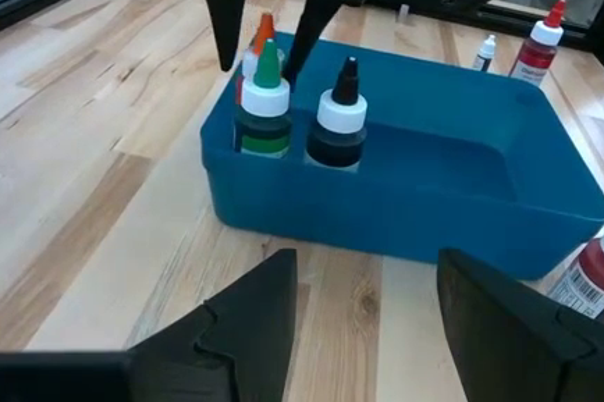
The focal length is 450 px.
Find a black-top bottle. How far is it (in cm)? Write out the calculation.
Position in the image: (334, 145)
Edge pixels: (330, 166), (352, 57)
Size in pixels = √((352 - 330)² + (166 - 57)²) = 111 px
Real size ≈ 6.2 cm
Distance from the camera = focal length · real size / size in pixels = 450 · 6.2 / 111 = 25.1 cm
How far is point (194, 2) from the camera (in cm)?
59.7
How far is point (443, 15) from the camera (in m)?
0.711
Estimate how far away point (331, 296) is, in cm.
27.4
